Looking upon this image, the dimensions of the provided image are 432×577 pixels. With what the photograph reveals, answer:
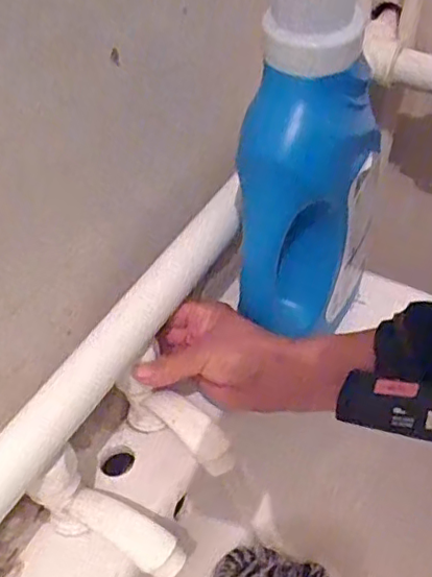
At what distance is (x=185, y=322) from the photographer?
0.463 m

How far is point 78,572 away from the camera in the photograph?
0.410 meters

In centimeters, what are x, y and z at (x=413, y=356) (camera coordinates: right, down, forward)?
(12.4, 4.3, 37.4)

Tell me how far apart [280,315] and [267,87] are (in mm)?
162

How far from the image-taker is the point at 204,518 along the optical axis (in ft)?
1.626

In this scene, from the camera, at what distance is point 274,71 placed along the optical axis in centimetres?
39.1

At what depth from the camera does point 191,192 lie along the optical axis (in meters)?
0.555

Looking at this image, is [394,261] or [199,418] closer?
[199,418]

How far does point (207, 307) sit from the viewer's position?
0.444 meters

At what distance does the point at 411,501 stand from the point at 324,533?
83 millimetres

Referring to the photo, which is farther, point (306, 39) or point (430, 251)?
point (430, 251)

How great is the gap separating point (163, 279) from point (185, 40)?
174 mm

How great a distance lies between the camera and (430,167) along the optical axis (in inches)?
29.09

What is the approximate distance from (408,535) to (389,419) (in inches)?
8.36

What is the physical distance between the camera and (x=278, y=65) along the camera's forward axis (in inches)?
15.37

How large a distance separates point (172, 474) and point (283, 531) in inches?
5.06

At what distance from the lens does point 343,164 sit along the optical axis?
0.423 metres

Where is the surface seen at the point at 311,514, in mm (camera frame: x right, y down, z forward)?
(85, 201, 515)

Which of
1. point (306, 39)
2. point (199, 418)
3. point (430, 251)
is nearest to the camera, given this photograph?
point (306, 39)

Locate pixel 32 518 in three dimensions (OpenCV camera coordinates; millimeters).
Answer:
(-134, 168, 438)

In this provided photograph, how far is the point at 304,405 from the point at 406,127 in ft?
1.371

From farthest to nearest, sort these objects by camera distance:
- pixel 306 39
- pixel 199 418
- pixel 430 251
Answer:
pixel 430 251, pixel 199 418, pixel 306 39
